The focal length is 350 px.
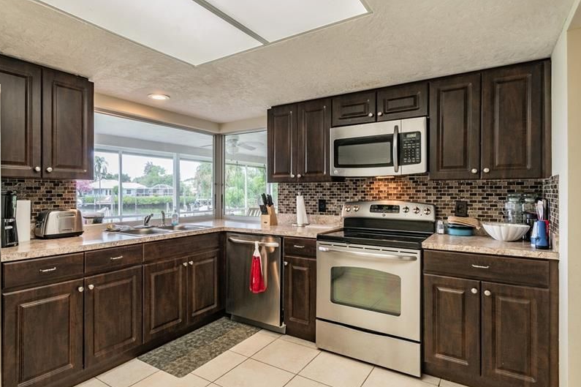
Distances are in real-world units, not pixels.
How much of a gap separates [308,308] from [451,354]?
107 cm

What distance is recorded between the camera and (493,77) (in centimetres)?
262

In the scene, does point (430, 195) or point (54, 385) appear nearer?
point (54, 385)

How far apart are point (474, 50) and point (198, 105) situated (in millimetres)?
2412

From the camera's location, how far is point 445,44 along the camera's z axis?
2.18m

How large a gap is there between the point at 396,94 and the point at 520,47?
0.89 m

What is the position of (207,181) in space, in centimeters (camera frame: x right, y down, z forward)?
(-109, -15, 439)

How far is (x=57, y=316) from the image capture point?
80.3 inches

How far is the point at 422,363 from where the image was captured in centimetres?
254

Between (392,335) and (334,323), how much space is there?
1.47 ft

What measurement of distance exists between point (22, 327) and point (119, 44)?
1.75 metres

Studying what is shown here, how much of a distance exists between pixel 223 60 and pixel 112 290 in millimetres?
1791

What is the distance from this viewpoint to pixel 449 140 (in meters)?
2.80

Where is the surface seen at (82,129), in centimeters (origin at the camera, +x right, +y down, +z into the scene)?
(-162, -50, 254)

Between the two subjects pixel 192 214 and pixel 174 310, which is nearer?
pixel 174 310

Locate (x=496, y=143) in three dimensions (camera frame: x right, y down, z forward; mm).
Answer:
(1461, -360, 2629)

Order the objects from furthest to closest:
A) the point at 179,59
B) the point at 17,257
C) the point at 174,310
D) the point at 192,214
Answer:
the point at 192,214 → the point at 174,310 → the point at 179,59 → the point at 17,257

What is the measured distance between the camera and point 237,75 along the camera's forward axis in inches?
102

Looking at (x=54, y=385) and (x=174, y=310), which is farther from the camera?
(x=174, y=310)

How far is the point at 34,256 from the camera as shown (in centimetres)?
192

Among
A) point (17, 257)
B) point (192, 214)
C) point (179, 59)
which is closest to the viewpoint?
point (17, 257)

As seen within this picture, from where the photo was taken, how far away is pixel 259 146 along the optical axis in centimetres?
422

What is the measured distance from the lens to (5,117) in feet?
6.81
